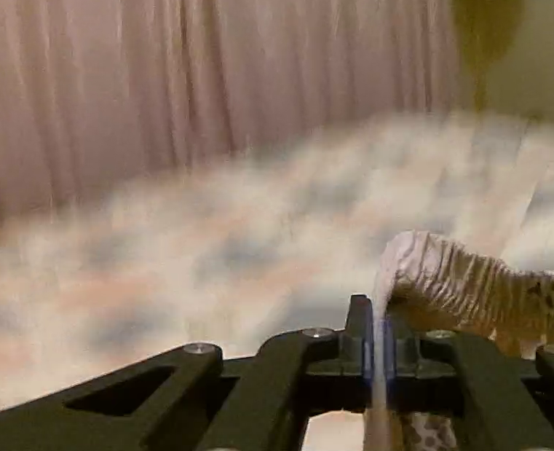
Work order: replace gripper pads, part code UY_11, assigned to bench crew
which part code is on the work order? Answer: The part code is UY_11.
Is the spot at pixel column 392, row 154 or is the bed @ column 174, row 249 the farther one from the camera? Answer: It's the spot at pixel column 392, row 154.
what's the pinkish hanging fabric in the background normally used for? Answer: covering a window
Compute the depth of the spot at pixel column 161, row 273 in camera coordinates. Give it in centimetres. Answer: Roughly 81 centimetres from the viewpoint.
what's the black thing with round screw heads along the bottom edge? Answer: a robot gripper
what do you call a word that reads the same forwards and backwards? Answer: It's called a palindrome.
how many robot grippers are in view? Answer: There is one gripper in view.
